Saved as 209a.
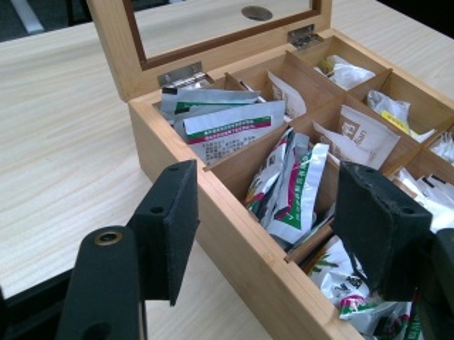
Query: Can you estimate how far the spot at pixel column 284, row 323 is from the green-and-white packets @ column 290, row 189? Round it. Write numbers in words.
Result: eight centimetres
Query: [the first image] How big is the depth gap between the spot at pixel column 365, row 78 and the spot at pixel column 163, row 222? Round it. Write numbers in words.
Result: nineteen centimetres
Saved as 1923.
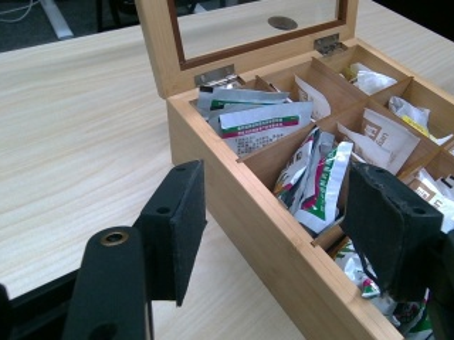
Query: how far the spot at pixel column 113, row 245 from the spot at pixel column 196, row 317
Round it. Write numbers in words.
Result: sixteen centimetres
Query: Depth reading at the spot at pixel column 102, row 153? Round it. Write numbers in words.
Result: twenty-nine centimetres
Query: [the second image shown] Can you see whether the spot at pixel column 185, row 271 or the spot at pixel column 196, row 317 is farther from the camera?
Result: the spot at pixel column 196, row 317
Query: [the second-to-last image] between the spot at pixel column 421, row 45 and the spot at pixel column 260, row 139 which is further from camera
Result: the spot at pixel column 421, row 45
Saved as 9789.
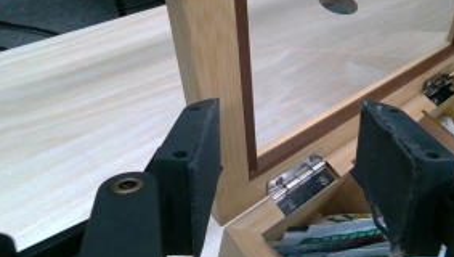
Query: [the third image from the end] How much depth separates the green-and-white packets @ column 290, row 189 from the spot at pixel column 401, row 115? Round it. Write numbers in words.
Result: seven centimetres
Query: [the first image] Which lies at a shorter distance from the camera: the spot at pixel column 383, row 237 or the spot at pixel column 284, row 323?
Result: the spot at pixel column 383, row 237
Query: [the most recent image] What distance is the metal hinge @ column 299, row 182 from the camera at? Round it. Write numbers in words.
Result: eighteen centimetres
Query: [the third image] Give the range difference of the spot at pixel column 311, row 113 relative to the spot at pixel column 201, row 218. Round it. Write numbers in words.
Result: ten centimetres
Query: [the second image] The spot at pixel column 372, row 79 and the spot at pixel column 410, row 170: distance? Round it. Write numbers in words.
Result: eleven centimetres
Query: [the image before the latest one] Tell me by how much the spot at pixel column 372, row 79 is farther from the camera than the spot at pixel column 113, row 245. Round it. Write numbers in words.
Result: twenty-one centimetres
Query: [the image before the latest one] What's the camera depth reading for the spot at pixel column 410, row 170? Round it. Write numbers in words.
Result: twenty-one centimetres
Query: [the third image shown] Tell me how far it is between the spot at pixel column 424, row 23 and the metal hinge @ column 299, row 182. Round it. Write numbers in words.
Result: thirteen centimetres
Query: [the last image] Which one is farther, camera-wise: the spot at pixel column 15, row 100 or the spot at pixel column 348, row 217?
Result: the spot at pixel column 15, row 100
